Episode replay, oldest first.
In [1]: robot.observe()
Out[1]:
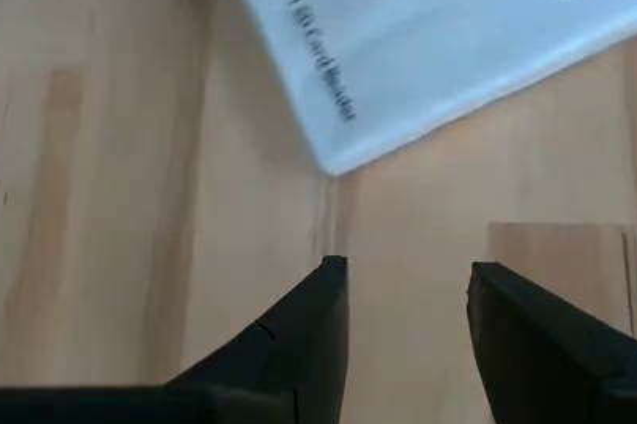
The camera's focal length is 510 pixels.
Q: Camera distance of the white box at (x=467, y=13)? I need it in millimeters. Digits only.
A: 139
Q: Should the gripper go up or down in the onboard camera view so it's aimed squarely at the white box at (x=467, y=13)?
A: up
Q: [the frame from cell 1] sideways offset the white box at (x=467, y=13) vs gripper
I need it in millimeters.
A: 17 to the right
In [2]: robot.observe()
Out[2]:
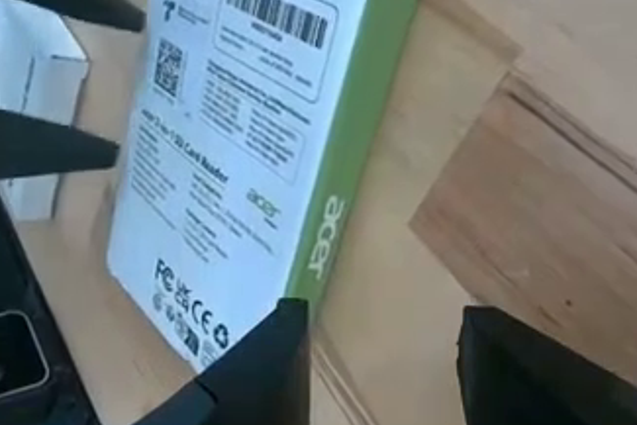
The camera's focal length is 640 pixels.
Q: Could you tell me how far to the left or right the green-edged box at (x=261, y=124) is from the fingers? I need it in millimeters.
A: 27 to the left
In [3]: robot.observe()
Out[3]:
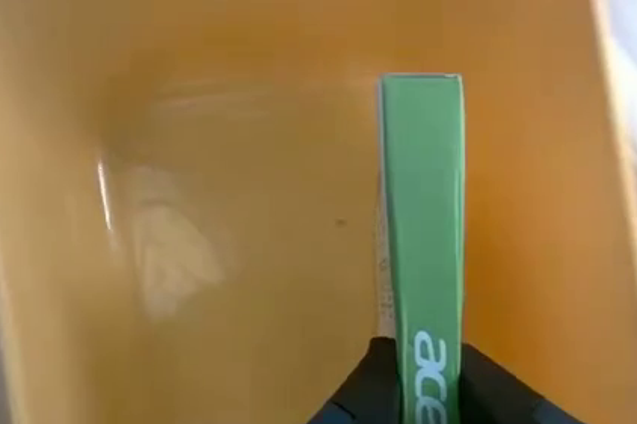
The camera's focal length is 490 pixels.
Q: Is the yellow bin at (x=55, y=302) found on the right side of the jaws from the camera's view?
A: No.
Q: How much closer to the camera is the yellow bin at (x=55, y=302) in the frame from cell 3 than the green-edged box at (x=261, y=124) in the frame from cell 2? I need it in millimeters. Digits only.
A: 24
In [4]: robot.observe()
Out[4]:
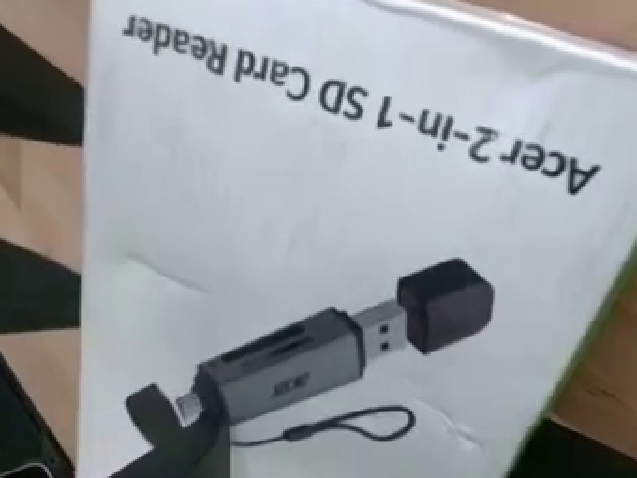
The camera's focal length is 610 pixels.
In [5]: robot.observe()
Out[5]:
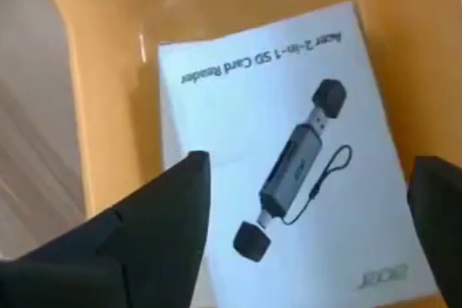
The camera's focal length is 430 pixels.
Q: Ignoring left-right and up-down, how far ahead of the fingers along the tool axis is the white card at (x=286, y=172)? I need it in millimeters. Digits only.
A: 62
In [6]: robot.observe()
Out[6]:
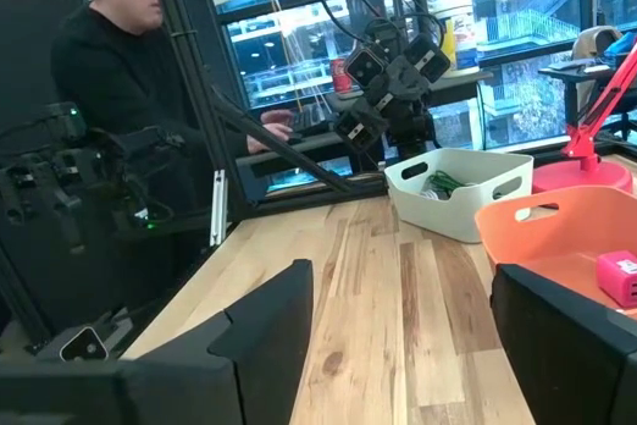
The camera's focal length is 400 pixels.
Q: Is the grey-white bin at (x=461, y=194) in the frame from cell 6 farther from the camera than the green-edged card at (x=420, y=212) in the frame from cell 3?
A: Yes.
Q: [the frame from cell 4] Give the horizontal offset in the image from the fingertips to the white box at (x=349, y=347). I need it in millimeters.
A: 7 to the left
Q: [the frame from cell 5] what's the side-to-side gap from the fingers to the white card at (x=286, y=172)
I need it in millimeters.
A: 6 to the left
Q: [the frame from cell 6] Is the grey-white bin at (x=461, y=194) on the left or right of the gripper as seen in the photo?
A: right
